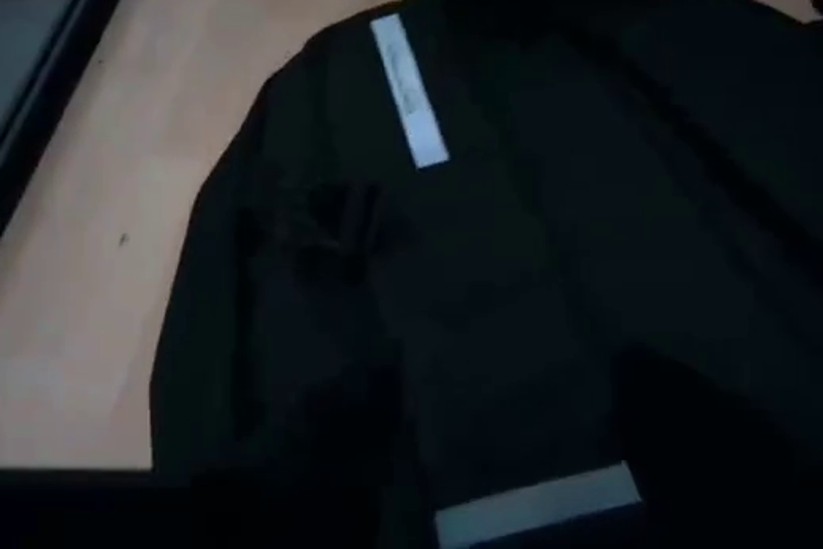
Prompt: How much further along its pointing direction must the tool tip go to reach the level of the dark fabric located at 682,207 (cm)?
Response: 11.5cm

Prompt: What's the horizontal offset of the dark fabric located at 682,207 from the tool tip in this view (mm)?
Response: right by 88mm

